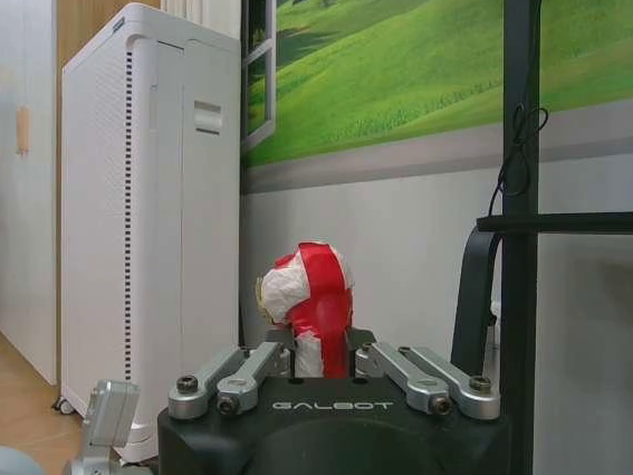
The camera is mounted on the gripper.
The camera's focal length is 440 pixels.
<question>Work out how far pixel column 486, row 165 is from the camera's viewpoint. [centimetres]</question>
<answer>roughly 85.8 cm</answer>
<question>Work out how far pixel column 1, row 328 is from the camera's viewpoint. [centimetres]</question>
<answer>roughly 195.4 cm</answer>
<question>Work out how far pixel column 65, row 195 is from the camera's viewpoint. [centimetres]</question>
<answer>roughly 125.6 cm</answer>
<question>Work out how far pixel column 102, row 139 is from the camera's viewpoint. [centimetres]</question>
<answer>roughly 102.7 cm</answer>
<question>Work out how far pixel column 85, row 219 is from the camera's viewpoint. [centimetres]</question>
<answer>roughly 111.2 cm</answer>
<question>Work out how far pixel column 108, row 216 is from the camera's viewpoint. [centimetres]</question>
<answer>roughly 99.2 cm</answer>
